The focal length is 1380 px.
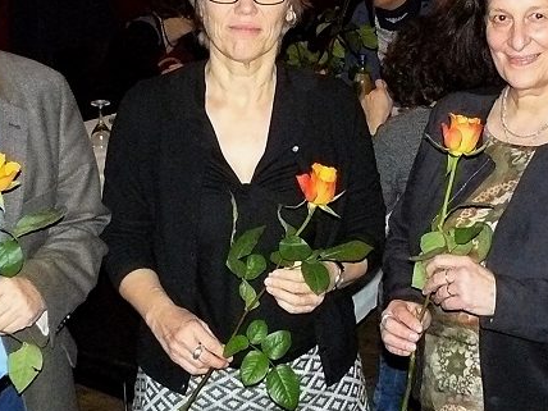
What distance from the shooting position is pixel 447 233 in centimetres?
223

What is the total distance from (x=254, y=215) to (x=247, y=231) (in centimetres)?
8

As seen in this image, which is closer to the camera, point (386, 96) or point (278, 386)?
point (278, 386)

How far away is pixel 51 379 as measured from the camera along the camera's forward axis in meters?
2.41

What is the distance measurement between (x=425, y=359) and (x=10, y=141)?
2.64ft

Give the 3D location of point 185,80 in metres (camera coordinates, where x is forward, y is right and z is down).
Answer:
(2.50, -0.16, -0.23)

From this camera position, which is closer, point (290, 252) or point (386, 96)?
point (290, 252)

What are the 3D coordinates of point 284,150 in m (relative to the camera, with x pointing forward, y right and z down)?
(2.42, 0.02, -0.10)

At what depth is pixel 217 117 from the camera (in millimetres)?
2468

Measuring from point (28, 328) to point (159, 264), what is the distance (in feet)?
0.96

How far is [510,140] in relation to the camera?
7.71 ft

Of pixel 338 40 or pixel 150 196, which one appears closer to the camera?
pixel 150 196

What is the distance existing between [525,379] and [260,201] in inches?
21.6

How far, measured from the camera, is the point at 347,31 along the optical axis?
4357mm

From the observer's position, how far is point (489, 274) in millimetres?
2193

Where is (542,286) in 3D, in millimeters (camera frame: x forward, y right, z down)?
(2213, 435, 131)

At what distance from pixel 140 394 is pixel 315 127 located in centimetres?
58

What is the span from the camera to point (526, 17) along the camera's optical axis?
2.29m

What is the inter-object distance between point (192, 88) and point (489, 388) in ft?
2.46

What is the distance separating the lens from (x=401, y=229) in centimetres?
252

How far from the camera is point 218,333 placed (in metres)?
2.43
